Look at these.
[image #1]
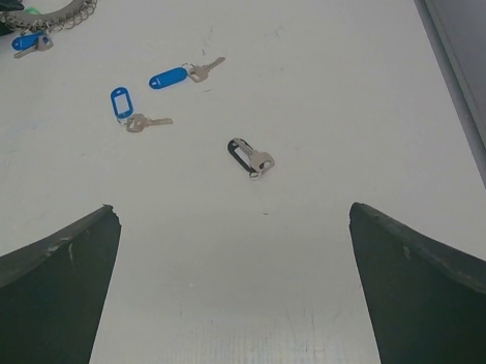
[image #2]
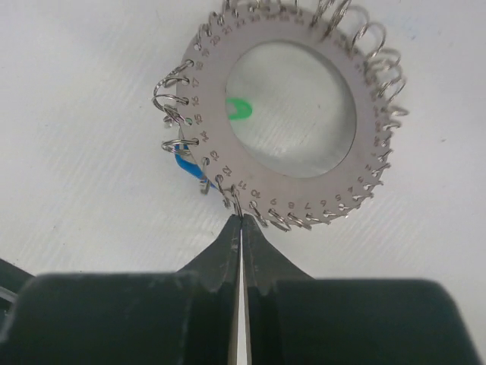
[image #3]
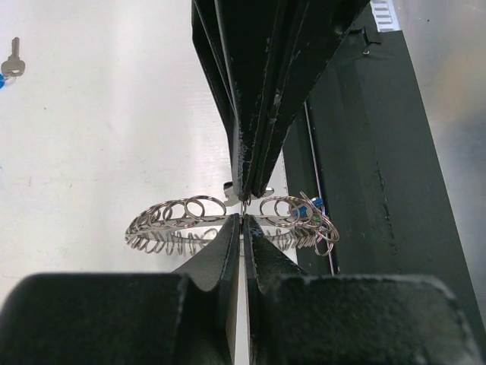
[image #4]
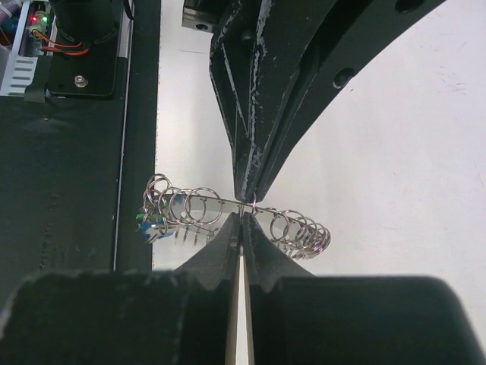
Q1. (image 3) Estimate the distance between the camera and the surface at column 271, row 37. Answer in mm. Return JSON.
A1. {"value_mm": 87}

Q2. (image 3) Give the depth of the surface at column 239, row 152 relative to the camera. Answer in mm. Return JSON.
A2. {"value_mm": 118}

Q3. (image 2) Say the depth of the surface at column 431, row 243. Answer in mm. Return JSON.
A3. {"value_mm": 239}

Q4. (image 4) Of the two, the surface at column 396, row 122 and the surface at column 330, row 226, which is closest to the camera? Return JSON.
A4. {"value": "surface at column 330, row 226"}

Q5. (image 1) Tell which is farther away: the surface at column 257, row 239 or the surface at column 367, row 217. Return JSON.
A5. {"value": "surface at column 257, row 239"}

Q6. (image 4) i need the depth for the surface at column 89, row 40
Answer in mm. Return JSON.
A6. {"value_mm": 352}

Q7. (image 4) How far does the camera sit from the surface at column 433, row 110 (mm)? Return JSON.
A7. {"value_mm": 445}

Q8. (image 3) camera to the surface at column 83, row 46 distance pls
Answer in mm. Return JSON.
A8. {"value_mm": 351}

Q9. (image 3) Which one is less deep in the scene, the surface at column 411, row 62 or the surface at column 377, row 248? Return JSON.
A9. {"value": "surface at column 377, row 248"}

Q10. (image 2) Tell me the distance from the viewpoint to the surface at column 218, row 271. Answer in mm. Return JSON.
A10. {"value_mm": 80}

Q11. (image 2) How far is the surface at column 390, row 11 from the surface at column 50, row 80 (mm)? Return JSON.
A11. {"value_mm": 236}

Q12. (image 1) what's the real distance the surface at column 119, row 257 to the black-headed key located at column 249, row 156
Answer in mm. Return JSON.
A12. {"value_mm": 166}

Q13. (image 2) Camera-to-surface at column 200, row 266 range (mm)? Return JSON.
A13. {"value_mm": 85}

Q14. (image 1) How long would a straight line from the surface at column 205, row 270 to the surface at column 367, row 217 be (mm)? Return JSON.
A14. {"value_mm": 262}

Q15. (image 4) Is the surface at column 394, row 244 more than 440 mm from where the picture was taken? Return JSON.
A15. {"value": false}

